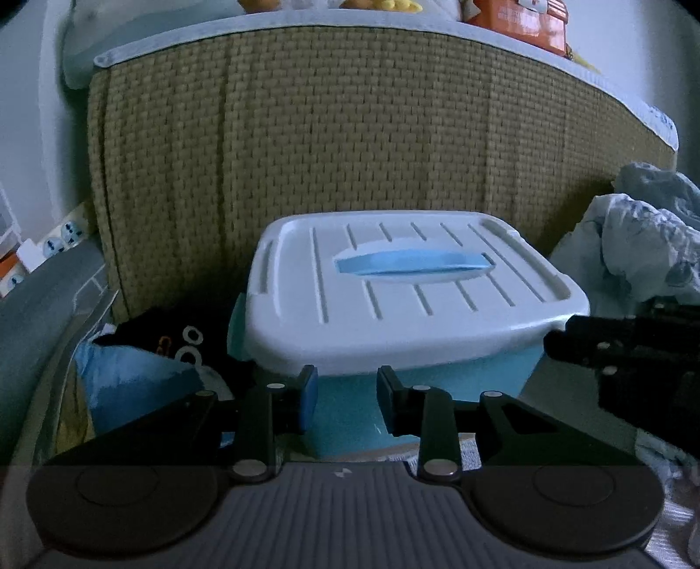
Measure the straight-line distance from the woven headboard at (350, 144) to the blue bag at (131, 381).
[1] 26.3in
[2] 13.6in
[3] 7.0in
2

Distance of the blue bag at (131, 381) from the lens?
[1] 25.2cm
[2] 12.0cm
1

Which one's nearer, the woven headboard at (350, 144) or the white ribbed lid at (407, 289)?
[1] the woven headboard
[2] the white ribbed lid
2

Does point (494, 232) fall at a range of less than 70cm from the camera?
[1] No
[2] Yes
2

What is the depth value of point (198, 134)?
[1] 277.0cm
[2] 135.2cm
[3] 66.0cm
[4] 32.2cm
4

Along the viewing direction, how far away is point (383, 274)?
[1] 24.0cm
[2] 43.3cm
1

